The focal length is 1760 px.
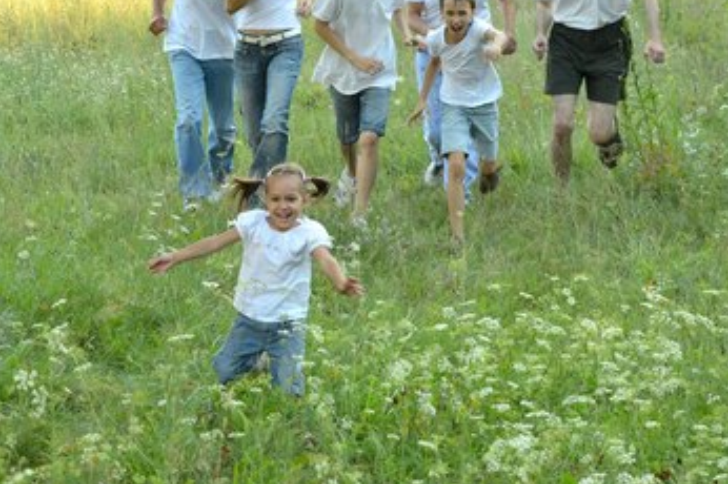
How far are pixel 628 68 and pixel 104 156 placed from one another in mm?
3735

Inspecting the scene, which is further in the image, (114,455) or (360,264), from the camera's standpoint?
(360,264)

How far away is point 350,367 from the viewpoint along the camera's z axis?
7121mm

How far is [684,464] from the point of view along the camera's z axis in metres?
6.12

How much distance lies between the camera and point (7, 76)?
578 inches

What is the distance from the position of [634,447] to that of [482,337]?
1.09 meters

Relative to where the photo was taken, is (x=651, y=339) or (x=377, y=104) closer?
(x=651, y=339)

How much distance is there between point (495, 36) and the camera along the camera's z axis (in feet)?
32.1

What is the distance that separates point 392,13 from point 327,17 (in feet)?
1.32

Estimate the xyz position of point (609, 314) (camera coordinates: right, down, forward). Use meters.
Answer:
(1.13, 0.33, 8.17)

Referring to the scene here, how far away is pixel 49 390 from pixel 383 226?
298 cm

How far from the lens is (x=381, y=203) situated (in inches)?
417

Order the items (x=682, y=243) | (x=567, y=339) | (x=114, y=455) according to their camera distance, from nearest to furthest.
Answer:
(x=114, y=455)
(x=567, y=339)
(x=682, y=243)

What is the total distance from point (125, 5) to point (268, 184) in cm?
1145

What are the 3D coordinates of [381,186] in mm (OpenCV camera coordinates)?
(113, -354, 11159)

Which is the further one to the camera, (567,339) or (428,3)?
(428,3)

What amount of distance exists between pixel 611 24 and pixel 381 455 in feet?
15.7

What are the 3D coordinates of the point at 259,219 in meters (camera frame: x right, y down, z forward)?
(-0.40, -0.09, 6.78)

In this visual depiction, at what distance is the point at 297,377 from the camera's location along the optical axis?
689cm

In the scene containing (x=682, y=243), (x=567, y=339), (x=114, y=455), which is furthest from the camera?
(x=682, y=243)

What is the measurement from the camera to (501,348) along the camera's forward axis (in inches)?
291

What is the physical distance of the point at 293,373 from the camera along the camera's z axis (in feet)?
22.5

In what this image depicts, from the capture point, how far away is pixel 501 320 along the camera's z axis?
27.0 ft
